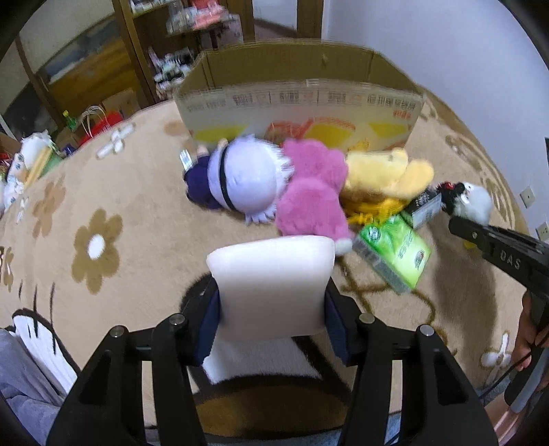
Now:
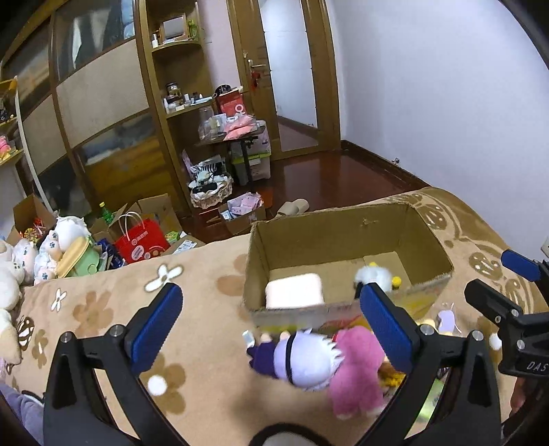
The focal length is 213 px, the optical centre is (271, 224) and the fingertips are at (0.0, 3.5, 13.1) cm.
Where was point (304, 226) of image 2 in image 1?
[257, 58]
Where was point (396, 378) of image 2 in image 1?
[364, 212]
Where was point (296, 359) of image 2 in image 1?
[231, 161]
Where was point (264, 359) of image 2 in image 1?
[198, 176]
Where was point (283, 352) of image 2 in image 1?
[217, 156]
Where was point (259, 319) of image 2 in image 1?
[190, 115]
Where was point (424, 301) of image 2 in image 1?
[393, 128]
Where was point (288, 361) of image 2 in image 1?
[222, 166]
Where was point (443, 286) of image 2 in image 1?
[414, 117]
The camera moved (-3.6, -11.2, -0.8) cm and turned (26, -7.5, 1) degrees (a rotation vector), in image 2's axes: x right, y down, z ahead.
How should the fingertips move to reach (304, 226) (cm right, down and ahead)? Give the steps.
In image 1: (257, 58)
Lens distortion: too large to triangulate
Depth ≈ 30.7 cm
Right of the camera = (x - centre x) × depth / focal length = (304 - 271) × 30.7 / 213 = 4.8 cm
Down from the camera = (y - centre y) × depth / focal length = (226 - 224) × 30.7 / 213 = 0.3 cm
From the fingertips = (right, down, depth) - fingertips = (4.8, 0.3, 30.7) - (0.0, 3.5, 13.1) = (4.8, -3.2, 17.6) cm
Between the fingers? no
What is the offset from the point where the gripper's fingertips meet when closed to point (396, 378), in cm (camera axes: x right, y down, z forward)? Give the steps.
In image 1: (364, 212)
Lens distortion: too large to triangulate
Depth ≈ 16.1 cm
Right of the camera ≈ 14.3 cm
Down from the camera ≈ 17.7 cm
From the fingertips = (right, down, depth) - fingertips = (14.3, 17.7, 16.1) - (0.0, 3.5, 13.1) = (14.3, 14.2, 3.0) cm
Between the fingers? no
